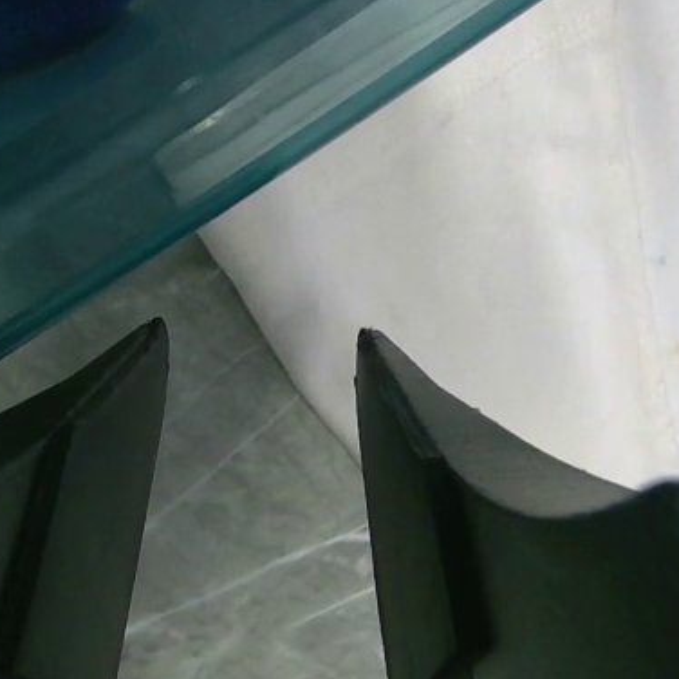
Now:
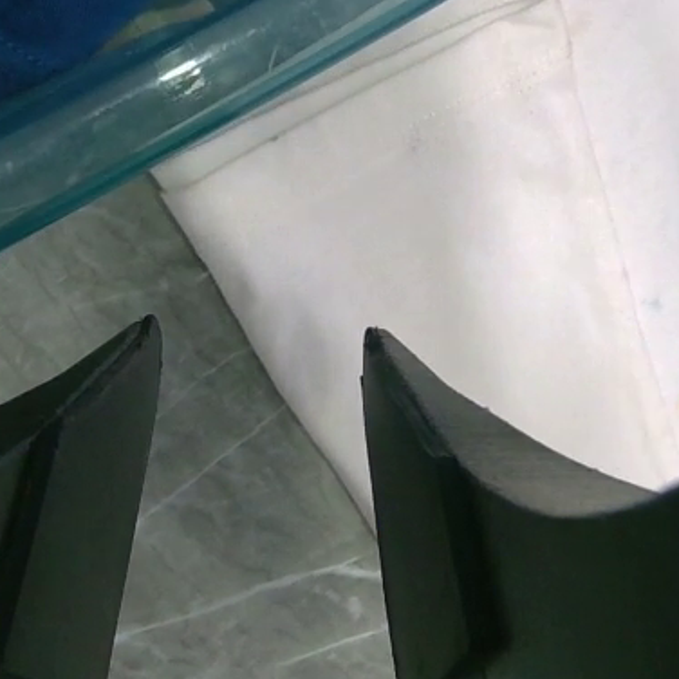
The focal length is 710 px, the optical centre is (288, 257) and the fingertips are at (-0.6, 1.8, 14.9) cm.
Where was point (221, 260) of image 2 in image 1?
[236, 259]
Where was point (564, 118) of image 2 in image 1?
[599, 80]
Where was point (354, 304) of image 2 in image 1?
[371, 291]
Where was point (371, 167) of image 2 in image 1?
[397, 147]
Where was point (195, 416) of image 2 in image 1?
[209, 415]
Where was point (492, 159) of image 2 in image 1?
[524, 128]
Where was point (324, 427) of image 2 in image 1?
[337, 410]
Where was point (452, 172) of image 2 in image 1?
[482, 145]
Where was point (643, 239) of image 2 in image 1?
[659, 198]
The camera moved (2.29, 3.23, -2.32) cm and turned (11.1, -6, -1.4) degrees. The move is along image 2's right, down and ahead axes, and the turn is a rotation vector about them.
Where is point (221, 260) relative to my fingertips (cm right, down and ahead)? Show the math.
Same point in image 1: (236, 259)
Lens distortion: small
Corrected for the turn = (236, 259) rotated by (-11.1, 6, 1.4) degrees = (309, 398)
Shift in y = 398 − 260 = 138 px
Pixels from centre = 398 − 257 = 141 px
Depth = (focal length × move down − pixels from centre × move ahead) ÷ shift = (710 × 3.23 − 141 × (-2.32)) ÷ 138 = (2293.3 − (-327.12)) ÷ 138 = 2620.42 ÷ 138 = 19.0 cm
Right of the camera = (x − centre x) × depth ÷ focal length = (221 − 288) × 19.0 ÷ 710 = -1.8 cm
Down from the camera = (y − centre y) × depth ÷ focal length = (260 − 257) × 19.0 ÷ 710 = 0.1 cm
From the fingertips = (right, down, depth) − fingertips = (-1.8, 0.1, 19.0) − (-0.6, 1.8, 14.9) = (-1.2, -1.7, 4.1) cm
Between the fingers? no
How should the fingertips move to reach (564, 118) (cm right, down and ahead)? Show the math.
Same point in image 1: (599, 80)
Lens distortion: small
Corrected for the turn = (599, 80) rotated by (-11.1, 6, 1.4) degrees = (685, 224)
Shift in x = 685 − 564 = 121 px
Pixels from centre = 685 − 288 = 397 px
Depth = (focal length × move right − pixels from centre × move ahead) ÷ shift = (710 × 2.29 − 397 × (-2.32)) ÷ 121 = (1625.9 − (-921.04)) ÷ 121 = 2546.94 ÷ 121 = 21.0 cm
Right of the camera = (x − centre x) × depth ÷ focal length = (564 − 288) × 21.0 ÷ 710 = 8.2 cm
Down from the camera = (y − centre y) × depth ÷ focal length = (118 − 257) × 21.0 ÷ 710 = -4.1 cm
From the fingertips = (right, down, depth) − fingertips = (8.2, -4.1, 21.0) − (-0.6, 1.8, 14.9) = (8.8, -5.9, 6.1) cm
Between the fingers? no
